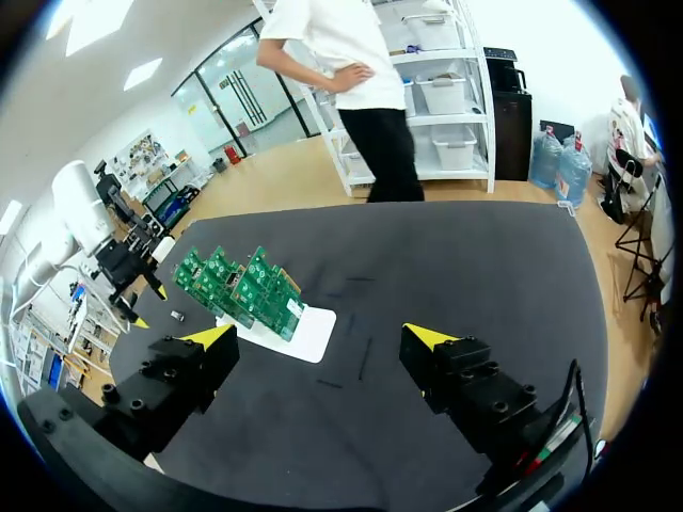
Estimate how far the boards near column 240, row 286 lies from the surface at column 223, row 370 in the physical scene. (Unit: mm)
132
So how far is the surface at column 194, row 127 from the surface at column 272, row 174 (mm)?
2805
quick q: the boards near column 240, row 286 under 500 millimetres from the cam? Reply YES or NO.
YES.
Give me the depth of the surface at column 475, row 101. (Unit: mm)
1057
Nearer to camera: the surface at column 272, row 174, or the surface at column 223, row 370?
surface at column 223, row 370
